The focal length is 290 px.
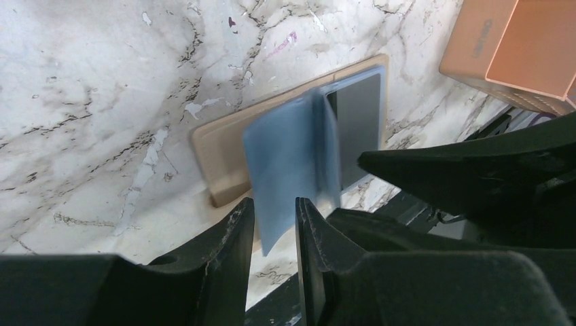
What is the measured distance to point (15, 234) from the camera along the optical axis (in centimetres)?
12.3

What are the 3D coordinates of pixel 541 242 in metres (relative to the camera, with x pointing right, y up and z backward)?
(0.111, -0.034, -0.129)

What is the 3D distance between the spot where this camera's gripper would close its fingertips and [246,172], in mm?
44

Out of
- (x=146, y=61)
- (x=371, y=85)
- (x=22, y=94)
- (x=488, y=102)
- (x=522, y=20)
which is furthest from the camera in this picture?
(x=488, y=102)

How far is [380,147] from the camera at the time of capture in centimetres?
26.6

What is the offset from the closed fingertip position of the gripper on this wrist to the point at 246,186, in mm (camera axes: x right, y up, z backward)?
(-21, 6, -40)

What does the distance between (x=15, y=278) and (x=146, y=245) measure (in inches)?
5.63

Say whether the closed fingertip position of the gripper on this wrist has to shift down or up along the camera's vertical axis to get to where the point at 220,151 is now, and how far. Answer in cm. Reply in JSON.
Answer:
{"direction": "up", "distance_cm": 2.7}

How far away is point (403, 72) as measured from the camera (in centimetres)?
24.8

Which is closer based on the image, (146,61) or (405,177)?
(146,61)

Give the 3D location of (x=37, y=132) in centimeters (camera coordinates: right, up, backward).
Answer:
(-9.9, 1.3, -11.4)

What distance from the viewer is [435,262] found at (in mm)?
34

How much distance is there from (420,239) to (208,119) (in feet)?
0.394

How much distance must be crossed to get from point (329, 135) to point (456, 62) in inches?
6.39

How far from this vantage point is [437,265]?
3.4cm

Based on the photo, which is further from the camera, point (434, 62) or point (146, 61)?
point (434, 62)

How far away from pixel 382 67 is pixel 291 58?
0.297 ft

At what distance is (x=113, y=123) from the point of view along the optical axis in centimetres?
12.9

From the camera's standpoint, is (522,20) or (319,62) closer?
(319,62)

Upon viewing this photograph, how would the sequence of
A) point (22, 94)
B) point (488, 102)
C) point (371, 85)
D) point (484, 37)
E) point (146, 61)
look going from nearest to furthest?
point (22, 94), point (146, 61), point (371, 85), point (484, 37), point (488, 102)

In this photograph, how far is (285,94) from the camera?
0.180m

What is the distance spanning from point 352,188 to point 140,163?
179 mm

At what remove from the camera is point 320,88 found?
0.637 feet

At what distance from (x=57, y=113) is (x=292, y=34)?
0.120 metres

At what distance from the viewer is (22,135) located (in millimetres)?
112

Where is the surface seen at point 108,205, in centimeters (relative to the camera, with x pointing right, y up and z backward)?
(-8.8, -1.9, -14.1)

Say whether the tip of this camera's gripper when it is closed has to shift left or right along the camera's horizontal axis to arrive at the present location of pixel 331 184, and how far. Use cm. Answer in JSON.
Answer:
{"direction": "right", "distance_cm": 3.7}
